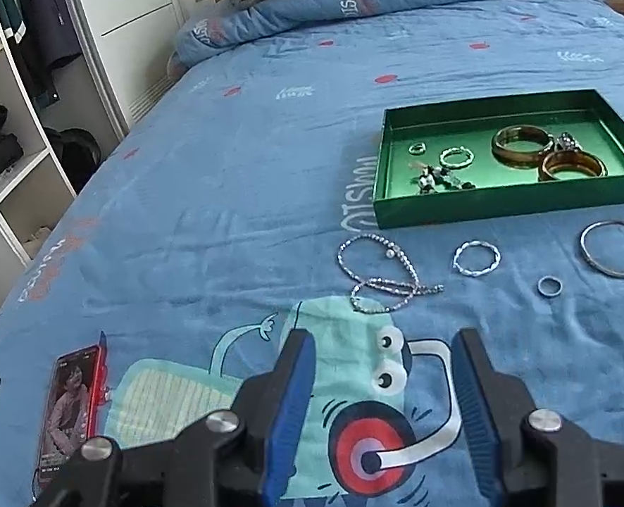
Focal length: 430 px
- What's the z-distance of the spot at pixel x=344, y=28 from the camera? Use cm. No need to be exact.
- 118 cm
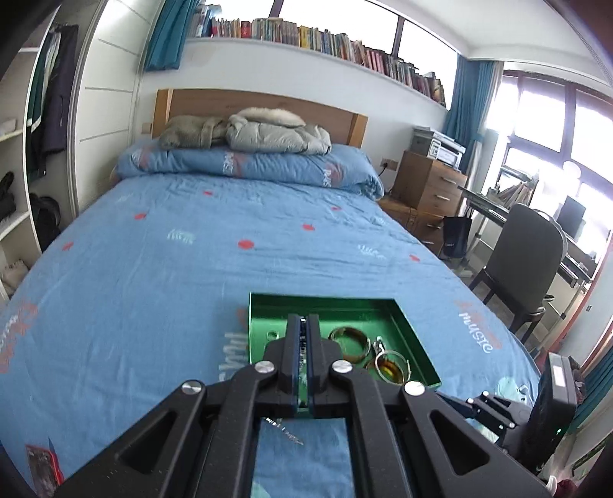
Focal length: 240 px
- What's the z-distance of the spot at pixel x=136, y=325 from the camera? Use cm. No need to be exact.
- 31 cm
